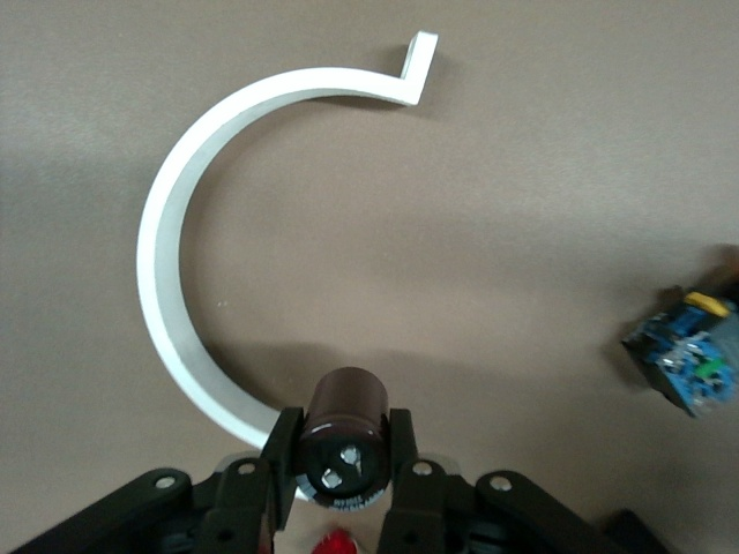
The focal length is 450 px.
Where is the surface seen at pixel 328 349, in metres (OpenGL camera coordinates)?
(-0.020, -0.031, -0.205)

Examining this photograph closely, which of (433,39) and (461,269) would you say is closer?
(433,39)

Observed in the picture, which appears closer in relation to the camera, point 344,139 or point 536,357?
point 344,139

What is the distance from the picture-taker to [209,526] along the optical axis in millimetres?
88

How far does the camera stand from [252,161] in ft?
0.61

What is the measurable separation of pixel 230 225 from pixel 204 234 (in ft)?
0.04

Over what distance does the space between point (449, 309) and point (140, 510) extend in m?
0.14

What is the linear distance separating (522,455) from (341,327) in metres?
0.11

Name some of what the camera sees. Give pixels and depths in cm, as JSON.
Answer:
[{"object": "capacitor", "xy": [343, 436], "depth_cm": 12.9}, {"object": "white C-shaped clamp", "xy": [173, 264], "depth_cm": 18.6}]

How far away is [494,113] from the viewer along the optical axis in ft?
0.62

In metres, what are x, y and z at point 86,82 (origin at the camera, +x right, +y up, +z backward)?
(-0.115, 0.080, -0.178)

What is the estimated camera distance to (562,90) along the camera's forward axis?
0.19 meters

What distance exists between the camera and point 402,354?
0.683ft

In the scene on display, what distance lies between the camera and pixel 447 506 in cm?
10.8

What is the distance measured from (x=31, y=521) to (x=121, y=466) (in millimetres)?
53

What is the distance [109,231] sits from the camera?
19.0 centimetres

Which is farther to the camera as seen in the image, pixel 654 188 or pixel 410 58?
pixel 654 188

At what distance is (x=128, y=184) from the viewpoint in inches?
7.35
